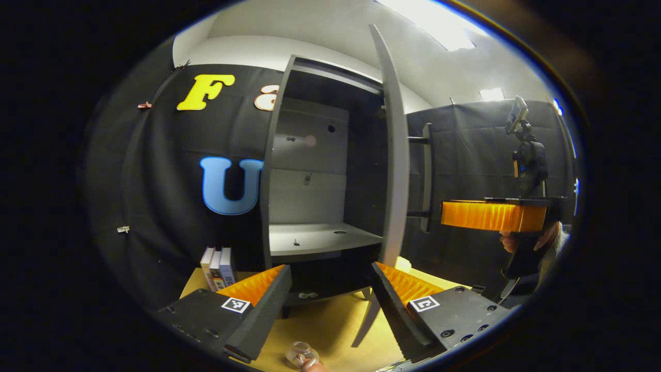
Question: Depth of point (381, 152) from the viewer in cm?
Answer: 54.3 centimeters.

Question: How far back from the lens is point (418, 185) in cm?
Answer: 114.5 centimeters.

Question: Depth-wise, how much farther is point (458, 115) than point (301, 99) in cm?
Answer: 21.8 centimeters.

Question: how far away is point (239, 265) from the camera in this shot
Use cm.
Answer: 70.3 centimeters.

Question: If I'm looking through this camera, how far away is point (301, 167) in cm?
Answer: 67.7 centimeters.

